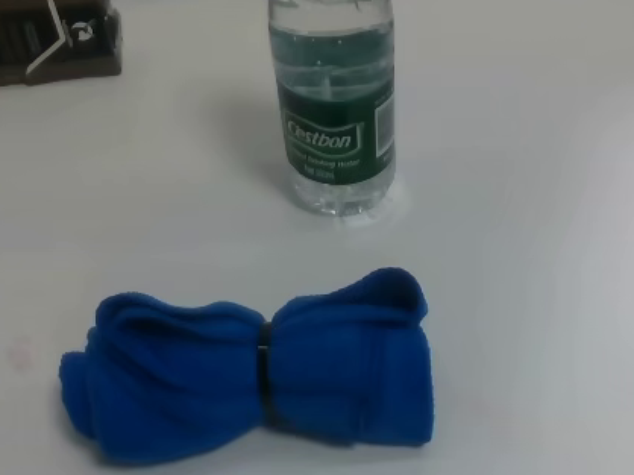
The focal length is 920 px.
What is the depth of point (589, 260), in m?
0.51
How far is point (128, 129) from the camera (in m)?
0.56
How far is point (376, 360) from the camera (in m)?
0.40
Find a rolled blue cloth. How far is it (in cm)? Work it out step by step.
Location: (257, 381)
Edges: (62, 382), (429, 355)
Size in the image = √((429 − 62)² + (382 − 355)²) = 368 px
Actual size ≈ 16.1 cm
Depth = focal length × actual size / size in the image = 920 × 16.1 / 368 = 40.3 cm
